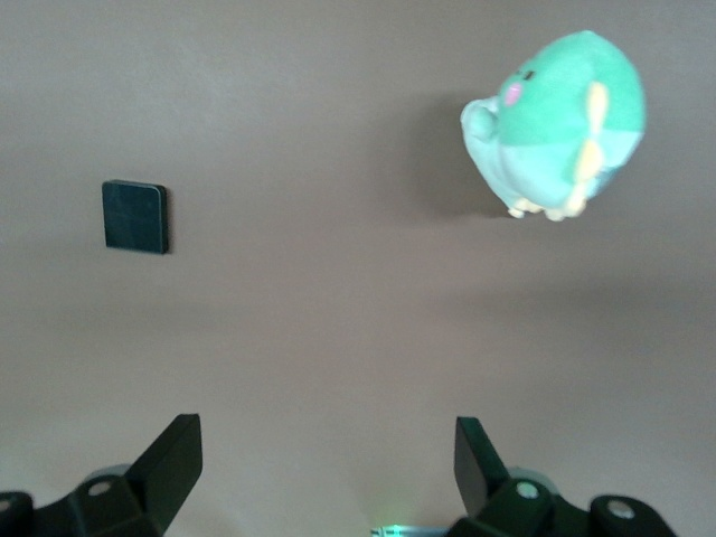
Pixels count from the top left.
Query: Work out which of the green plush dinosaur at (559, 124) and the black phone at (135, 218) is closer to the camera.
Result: The nearer one is the green plush dinosaur.
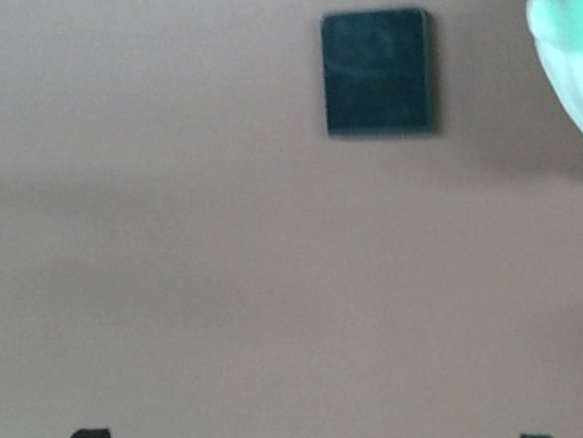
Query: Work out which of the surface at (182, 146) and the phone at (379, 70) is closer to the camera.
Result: The nearer one is the phone at (379, 70).
